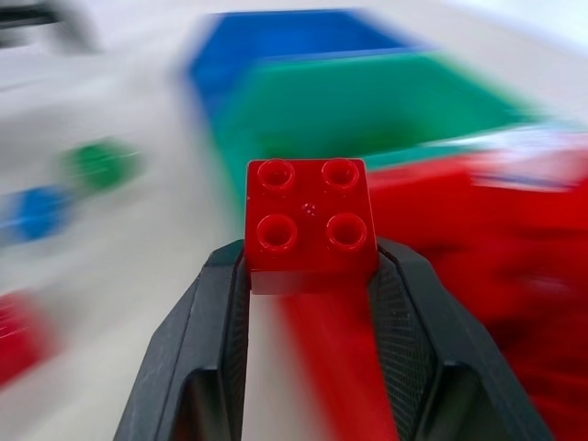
Quick one: point 484,350 or point 329,198, which is farther out from the camera? Answer in JSON.
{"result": "point 329,198"}

What's the camera's distance to the red block @ 310,226 in inches? Answer in JSON.
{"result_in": 3.5}

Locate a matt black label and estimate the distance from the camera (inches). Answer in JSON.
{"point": null, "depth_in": null}

